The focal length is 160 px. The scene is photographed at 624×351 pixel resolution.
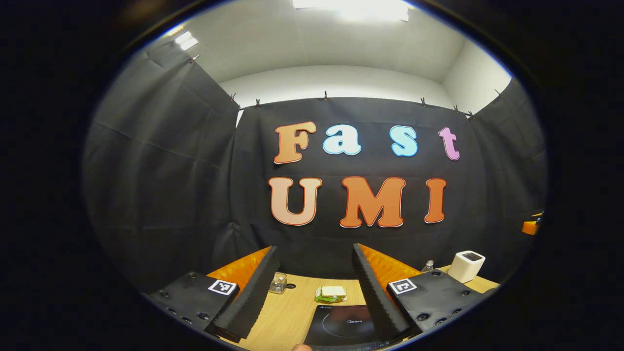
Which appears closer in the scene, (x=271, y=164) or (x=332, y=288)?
(x=332, y=288)

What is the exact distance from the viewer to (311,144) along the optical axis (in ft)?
3.045

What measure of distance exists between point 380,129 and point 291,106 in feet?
2.175

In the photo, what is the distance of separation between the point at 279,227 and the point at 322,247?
0.282m

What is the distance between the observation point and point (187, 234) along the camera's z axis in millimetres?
508

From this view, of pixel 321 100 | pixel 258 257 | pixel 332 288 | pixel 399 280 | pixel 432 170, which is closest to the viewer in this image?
pixel 399 280

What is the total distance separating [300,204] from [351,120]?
0.673 metres

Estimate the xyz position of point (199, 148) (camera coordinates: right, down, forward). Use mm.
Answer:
(-596, -168, 666)

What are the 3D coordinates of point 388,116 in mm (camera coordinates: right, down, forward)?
(517, -452, 875)

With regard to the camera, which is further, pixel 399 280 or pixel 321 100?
pixel 321 100

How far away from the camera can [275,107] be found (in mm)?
1087

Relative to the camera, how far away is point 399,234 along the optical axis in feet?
2.269

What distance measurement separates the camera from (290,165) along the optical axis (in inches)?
36.34

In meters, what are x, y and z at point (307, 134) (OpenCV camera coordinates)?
(-0.018, -0.300, 0.952)

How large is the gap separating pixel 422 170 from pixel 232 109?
1.377 metres

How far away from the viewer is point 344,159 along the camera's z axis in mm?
857

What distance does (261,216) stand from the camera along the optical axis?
899 millimetres

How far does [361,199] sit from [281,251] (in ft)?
1.914

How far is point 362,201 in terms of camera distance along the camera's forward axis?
77.5cm

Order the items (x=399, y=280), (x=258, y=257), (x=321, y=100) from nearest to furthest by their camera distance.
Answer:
(x=399, y=280), (x=258, y=257), (x=321, y=100)

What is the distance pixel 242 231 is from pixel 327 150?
2.537ft

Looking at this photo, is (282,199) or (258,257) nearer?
(258,257)

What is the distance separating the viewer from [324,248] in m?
0.776
